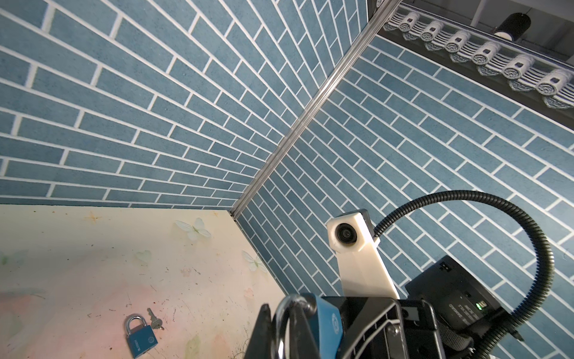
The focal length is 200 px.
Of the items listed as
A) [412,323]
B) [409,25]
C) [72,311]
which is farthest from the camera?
[409,25]

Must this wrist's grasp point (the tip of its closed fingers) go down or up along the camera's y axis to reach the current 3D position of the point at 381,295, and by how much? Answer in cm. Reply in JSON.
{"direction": "down", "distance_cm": 2.7}

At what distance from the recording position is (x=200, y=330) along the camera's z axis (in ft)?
1.426

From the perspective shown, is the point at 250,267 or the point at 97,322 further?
the point at 250,267

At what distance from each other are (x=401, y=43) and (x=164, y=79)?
2.350ft

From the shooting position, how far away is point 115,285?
0.389 meters

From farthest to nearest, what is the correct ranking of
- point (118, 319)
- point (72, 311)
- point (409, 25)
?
point (409, 25) > point (118, 319) > point (72, 311)

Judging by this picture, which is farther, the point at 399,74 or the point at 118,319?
the point at 399,74

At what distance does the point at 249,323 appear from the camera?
0.531m

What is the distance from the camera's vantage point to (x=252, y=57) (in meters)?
0.492

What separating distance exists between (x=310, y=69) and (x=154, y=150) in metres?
0.517

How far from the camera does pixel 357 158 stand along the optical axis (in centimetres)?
69.5

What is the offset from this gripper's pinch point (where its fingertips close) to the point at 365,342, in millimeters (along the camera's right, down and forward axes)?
(55, 35, 32)

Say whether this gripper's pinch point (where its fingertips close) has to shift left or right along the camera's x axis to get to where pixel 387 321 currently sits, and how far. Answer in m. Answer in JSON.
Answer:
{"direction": "right", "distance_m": 0.077}

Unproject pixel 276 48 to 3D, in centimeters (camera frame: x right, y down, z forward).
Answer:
(-0.9, -35.6, 51.8)

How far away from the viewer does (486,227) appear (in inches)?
20.89

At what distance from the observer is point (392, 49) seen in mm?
664

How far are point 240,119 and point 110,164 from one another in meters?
0.332

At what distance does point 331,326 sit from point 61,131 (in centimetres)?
50.9

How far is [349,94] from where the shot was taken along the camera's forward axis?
72.0 cm

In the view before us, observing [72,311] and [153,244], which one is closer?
[72,311]

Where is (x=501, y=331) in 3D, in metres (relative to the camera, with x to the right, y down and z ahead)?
(0.187, 0.105, 0.168)

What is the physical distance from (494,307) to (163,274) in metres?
0.550

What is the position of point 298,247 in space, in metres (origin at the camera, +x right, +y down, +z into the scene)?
(0.073, 0.188, 0.781)

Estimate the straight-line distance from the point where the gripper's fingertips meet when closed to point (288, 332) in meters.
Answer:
0.011

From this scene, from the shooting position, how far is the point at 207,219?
72.5 centimetres

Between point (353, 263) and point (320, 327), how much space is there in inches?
3.04
